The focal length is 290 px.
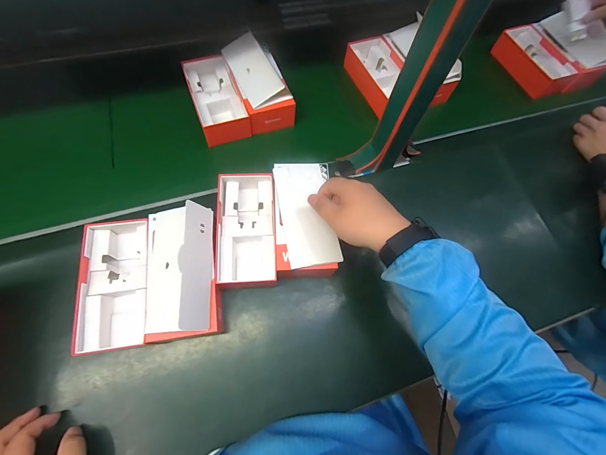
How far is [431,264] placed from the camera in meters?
0.310

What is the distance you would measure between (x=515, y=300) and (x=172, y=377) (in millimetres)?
644

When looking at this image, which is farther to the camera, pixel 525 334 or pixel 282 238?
pixel 282 238

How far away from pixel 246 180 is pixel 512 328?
1.337ft

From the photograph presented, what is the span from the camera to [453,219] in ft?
1.848

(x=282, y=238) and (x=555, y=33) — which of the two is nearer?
(x=282, y=238)

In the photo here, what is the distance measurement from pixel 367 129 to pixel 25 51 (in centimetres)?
91.2

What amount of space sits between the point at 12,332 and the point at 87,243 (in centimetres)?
17.8

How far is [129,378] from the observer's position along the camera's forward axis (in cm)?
40.5

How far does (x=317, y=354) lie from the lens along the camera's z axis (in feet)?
1.385

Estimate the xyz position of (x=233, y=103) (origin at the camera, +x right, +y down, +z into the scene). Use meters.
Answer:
(-0.141, -0.250, 0.582)

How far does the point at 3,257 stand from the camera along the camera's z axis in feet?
1.478

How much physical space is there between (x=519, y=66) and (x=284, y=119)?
0.603 m

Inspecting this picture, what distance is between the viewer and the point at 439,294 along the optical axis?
29.8 cm

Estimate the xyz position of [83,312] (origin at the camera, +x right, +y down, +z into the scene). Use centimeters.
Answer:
(-29.6, 11.4, 39.1)

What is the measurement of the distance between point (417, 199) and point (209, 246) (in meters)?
0.394

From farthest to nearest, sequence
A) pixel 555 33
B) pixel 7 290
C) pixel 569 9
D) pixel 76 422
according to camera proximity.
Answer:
pixel 555 33 → pixel 569 9 → pixel 7 290 → pixel 76 422

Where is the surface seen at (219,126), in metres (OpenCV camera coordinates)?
(-0.154, -0.184, 0.531)

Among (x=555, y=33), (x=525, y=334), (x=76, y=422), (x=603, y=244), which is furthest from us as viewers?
(x=555, y=33)

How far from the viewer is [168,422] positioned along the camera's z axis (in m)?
0.391

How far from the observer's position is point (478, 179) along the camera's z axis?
22.59 inches

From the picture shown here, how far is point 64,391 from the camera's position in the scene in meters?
0.392
